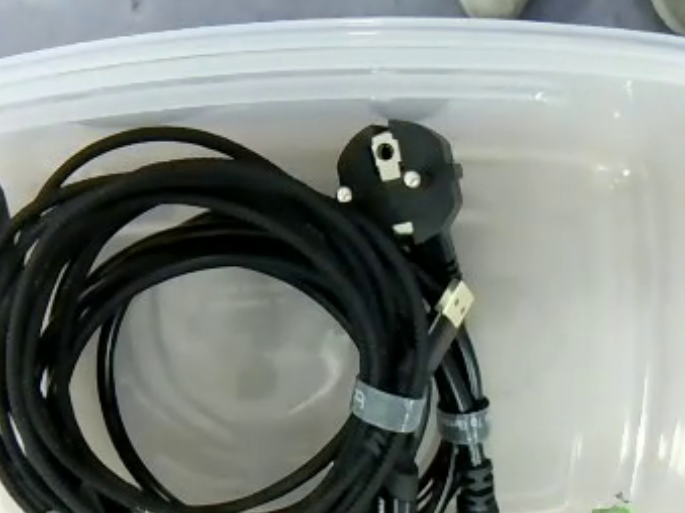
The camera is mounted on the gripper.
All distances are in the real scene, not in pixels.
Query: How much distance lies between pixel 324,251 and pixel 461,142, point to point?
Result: roughly 6.7 centimeters
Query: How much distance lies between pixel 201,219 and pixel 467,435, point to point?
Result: roughly 11.3 centimeters
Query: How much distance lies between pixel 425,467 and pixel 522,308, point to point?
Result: roughly 6.7 centimeters
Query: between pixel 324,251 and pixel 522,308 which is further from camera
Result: pixel 522,308
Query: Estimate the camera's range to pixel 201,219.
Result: roughly 23.5 centimeters
